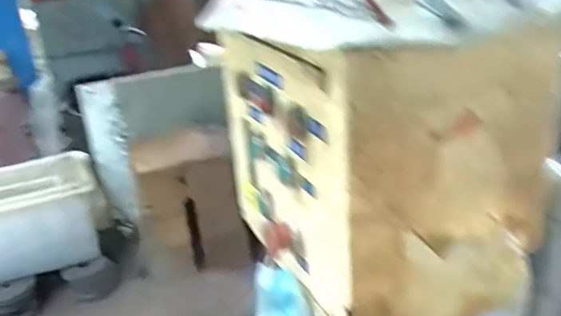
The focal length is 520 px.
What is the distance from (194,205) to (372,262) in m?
1.793

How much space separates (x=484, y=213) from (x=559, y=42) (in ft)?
0.486

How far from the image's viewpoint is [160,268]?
2.169m

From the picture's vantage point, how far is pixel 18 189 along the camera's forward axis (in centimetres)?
222.7

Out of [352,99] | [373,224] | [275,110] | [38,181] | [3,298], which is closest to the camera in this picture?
[352,99]

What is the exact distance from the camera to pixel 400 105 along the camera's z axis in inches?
15.30

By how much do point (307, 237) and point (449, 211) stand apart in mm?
149

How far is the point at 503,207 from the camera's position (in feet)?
1.560

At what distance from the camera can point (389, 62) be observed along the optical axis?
37.0 cm

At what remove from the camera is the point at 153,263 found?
214.7 centimetres

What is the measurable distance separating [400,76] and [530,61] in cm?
11.5

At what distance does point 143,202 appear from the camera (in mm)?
2061

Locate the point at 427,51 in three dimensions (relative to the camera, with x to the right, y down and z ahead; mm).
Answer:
(102, -74, 378)

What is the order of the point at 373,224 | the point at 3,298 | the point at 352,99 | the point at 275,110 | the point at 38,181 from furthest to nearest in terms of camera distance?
1. the point at 38,181
2. the point at 3,298
3. the point at 275,110
4. the point at 373,224
5. the point at 352,99

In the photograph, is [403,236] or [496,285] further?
[496,285]

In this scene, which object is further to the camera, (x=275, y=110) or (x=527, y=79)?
(x=275, y=110)

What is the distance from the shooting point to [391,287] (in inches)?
18.14

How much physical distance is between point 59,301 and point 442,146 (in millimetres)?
2010

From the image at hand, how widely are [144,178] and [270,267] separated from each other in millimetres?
1573

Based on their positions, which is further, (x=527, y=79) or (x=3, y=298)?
(x=3, y=298)

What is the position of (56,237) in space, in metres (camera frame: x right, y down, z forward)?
(-0.899, 0.320, 2.027)

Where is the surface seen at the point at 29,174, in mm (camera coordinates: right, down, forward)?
(-1105, 73, 2211)

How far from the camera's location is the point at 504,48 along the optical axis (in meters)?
0.407
